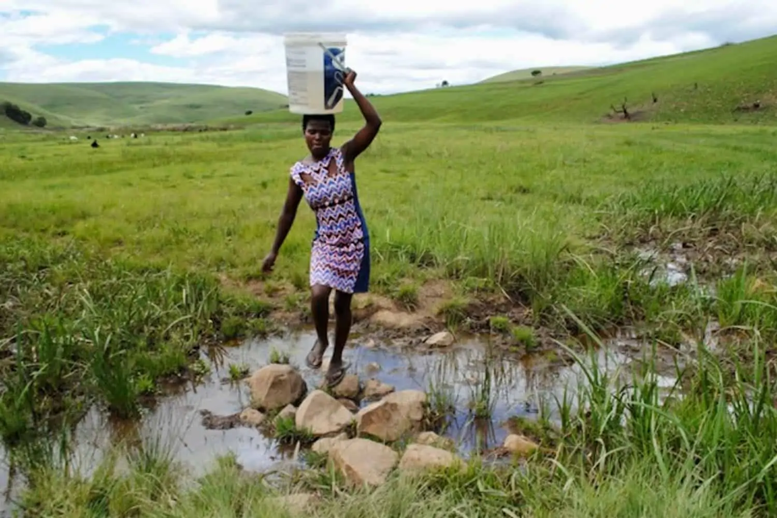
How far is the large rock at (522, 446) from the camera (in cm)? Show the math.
Opposite edges: (504, 439), (537, 449)
True size ≈ 19.2 cm
Size in the image = √((537 - 504)² + (449 - 439)²) = 34 px
Focal length ≈ 700 px
Distance from the camera = focal length · true size / size in the image = 700 · 19.2 / 34 = 395.3 cm
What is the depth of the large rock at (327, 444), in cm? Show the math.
Opposite edges: (314, 452), (344, 431)
True size ≈ 20.3 cm
Size in the image = √((344 - 314)² + (452 - 431)²) = 37 px
Distance from the camera = focal length · true size / size in the image = 700 · 20.3 / 37 = 384.1 cm
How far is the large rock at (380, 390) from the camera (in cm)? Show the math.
Opposite edges: (363, 390), (394, 390)
True size ≈ 21.9 cm
Size in the image = 394 - 363 = 31 px
Distance from the camera = focal length · true size / size in the image = 700 · 21.9 / 31 = 494.5 cm
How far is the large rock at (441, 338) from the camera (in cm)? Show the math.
Opposite edges: (424, 343), (453, 336)
True size ≈ 24.9 cm
Size in the image = √((453 - 424)² + (343 - 336)²) = 30 px
Distance from the camera = focal length · true size / size in the image = 700 · 24.9 / 30 = 581.0 cm
